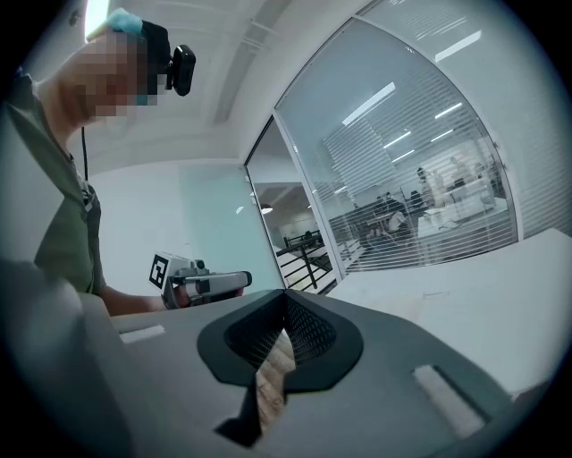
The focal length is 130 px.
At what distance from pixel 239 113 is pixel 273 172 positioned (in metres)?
0.898

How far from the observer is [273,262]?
1.667 metres

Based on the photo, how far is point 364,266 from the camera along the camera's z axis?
758 millimetres

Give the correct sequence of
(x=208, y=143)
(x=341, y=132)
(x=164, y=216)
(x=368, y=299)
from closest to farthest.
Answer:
(x=368, y=299), (x=341, y=132), (x=164, y=216), (x=208, y=143)

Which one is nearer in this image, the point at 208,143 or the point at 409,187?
the point at 409,187

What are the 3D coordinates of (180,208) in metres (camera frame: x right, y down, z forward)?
(-1.180, -0.197, 1.259)

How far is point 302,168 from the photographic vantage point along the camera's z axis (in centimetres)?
99.4

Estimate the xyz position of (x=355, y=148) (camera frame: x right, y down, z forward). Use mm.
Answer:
(400, -460, 675)

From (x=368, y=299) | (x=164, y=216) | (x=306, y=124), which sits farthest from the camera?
(x=164, y=216)

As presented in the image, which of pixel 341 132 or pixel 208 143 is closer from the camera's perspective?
pixel 341 132

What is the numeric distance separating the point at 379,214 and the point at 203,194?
1710mm

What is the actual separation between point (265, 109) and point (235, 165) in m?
0.865

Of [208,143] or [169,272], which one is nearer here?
[169,272]

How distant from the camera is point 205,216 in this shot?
1381mm

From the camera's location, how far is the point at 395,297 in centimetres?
40.7

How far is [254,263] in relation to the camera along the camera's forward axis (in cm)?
153.3

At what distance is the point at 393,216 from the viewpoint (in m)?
0.600

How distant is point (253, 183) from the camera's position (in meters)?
1.788

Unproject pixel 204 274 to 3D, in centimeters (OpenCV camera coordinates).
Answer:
(-16.4, 9.4, 23.6)

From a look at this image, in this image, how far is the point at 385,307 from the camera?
0.387 m

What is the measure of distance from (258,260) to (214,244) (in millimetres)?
545

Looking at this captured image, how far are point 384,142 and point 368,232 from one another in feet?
1.654

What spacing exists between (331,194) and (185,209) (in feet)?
4.867
